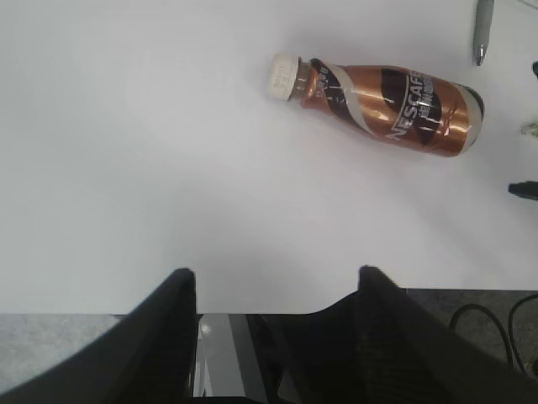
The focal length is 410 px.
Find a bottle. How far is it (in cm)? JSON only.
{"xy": [397, 105], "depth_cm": 30.1}
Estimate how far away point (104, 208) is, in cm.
32.1
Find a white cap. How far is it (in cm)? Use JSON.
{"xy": [284, 67], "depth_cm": 29.9}
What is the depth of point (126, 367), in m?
0.071
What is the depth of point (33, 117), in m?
0.307
